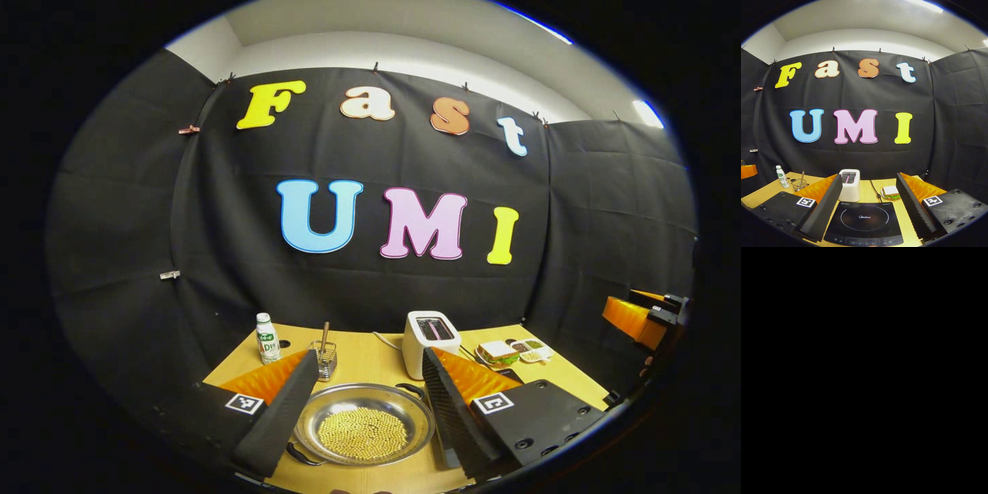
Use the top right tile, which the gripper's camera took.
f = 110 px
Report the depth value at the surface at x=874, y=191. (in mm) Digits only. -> 590
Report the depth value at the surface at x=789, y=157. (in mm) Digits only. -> 813
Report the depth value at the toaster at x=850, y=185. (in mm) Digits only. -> 474
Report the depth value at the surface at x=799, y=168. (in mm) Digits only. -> 830
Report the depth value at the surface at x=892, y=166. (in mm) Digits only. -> 920
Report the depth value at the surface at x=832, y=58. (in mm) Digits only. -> 935
